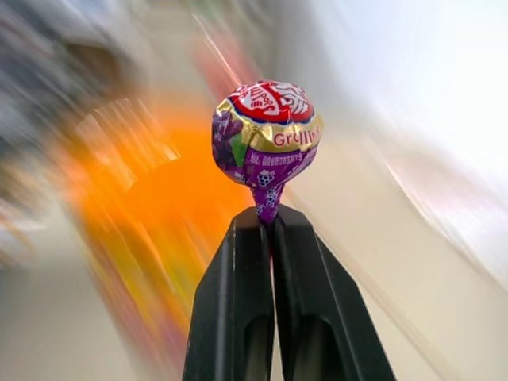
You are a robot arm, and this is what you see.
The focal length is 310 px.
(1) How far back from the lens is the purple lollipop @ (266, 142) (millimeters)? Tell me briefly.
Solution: Relative to the camera, the purple lollipop @ (266, 142) sits at a depth of 71 mm.
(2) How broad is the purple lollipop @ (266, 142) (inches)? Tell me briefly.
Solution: The physical width of the purple lollipop @ (266, 142) comes out to 1.1 in.
